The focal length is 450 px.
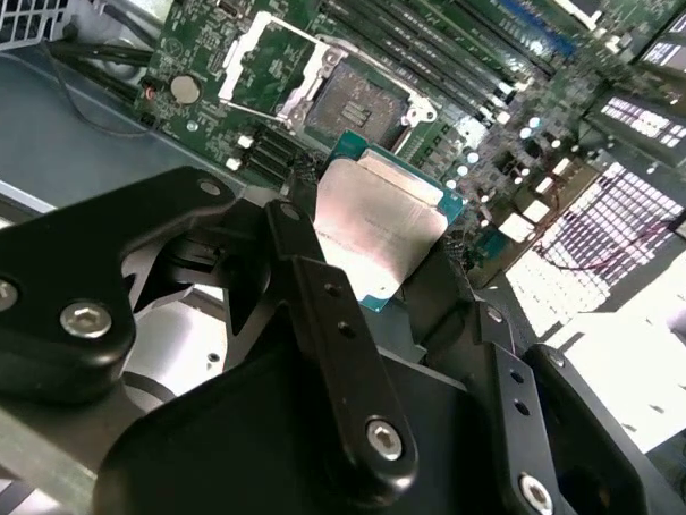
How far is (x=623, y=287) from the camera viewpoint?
0.246 m

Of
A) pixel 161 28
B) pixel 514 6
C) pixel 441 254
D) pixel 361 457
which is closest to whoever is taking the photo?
pixel 361 457

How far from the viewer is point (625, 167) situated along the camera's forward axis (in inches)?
11.78

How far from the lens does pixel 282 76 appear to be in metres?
0.318

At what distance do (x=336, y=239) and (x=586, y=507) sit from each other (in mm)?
93

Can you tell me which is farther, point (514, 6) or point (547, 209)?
point (547, 209)

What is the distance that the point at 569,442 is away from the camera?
0.313 feet

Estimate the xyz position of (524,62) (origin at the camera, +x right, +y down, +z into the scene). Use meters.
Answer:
(0.126, -0.135, 0.309)

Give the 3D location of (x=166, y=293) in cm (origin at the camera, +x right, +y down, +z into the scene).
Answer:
(-4.0, 0.8, 10.0)

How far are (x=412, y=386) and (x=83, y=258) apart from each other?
0.199 feet

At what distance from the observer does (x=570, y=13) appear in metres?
0.233

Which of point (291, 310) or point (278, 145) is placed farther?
point (278, 145)

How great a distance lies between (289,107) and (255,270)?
24.0cm

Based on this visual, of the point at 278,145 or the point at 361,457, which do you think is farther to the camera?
the point at 278,145

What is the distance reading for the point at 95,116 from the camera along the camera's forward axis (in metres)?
0.308

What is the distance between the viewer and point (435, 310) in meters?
0.135

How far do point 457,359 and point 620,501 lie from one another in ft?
0.132

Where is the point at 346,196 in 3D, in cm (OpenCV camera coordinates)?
(0.1, -1.9, 13.8)

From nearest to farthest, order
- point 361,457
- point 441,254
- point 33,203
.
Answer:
point 361,457 < point 441,254 < point 33,203

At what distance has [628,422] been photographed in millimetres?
536

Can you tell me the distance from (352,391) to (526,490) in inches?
1.16

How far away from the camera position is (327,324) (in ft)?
0.254

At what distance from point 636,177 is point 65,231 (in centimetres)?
31.9
